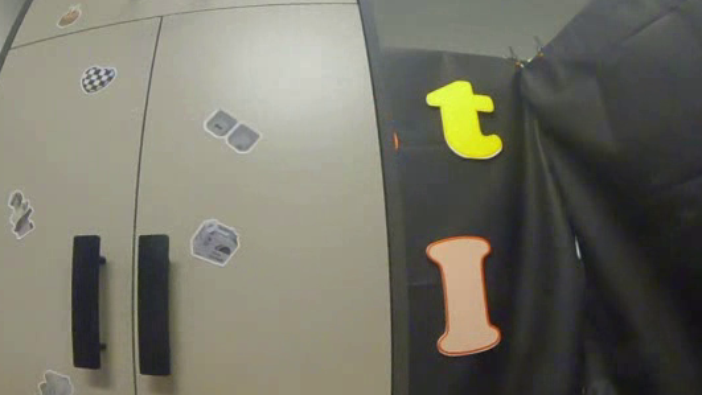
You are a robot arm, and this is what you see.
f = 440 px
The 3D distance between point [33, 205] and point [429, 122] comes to 98.8 cm.
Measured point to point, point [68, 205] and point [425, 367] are 84.3 cm apart.
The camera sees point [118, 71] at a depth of 46.2 cm.
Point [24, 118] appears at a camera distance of 42.9 cm.
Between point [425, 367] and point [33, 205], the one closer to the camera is point [33, 205].
